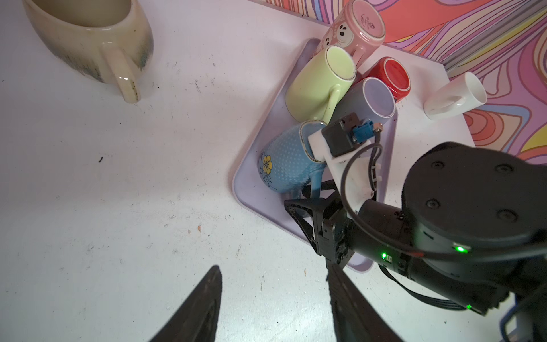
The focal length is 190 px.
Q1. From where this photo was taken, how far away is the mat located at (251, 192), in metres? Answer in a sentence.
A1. The distance between the lens and the mat located at (251, 192) is 0.282 metres.

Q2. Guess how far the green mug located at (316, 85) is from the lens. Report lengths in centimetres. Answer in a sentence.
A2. From the lens, the green mug located at (316, 85) is about 28.6 centimetres away.

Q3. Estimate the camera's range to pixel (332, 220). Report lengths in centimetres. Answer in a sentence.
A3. From the lens, pixel (332, 220) is about 18.6 centimetres away.

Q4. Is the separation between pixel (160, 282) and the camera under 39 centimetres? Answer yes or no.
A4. yes

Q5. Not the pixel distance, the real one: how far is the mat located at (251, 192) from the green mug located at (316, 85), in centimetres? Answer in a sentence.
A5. The distance from the mat located at (251, 192) to the green mug located at (316, 85) is 17.7 centimetres.

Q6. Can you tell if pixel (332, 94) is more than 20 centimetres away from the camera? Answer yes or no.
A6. yes

